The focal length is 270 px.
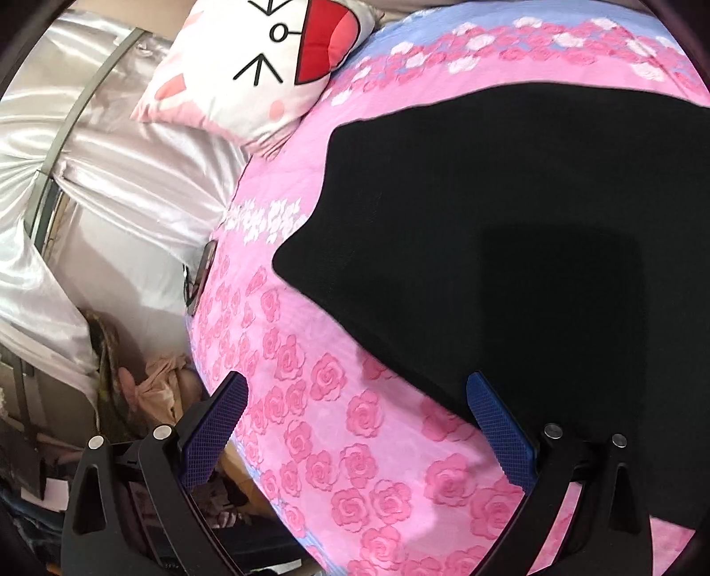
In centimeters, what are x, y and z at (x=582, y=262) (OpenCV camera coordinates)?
(11.4, -1.8, 10.2)

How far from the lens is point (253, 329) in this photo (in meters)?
0.284

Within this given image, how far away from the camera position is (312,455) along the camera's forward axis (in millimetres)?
181

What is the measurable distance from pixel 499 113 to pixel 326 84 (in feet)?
1.260

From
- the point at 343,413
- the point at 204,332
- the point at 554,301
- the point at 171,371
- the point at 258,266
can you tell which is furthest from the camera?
the point at 171,371

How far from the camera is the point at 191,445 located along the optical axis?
0.061 meters

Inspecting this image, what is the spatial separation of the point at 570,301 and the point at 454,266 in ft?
0.227

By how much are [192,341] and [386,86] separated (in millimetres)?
515

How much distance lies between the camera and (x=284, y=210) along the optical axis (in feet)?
1.044

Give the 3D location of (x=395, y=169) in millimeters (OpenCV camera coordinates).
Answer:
(31, -101, 197)

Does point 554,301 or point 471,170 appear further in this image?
point 471,170

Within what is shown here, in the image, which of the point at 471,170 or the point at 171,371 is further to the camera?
the point at 171,371

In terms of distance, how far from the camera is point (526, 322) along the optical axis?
118mm

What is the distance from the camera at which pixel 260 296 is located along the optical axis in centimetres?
29.2

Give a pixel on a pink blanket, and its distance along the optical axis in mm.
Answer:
(311,399), 198 mm

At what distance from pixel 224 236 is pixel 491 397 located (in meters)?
0.509

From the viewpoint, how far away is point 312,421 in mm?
191

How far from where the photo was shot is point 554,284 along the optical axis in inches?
4.40

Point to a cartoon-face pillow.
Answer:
[249,71]
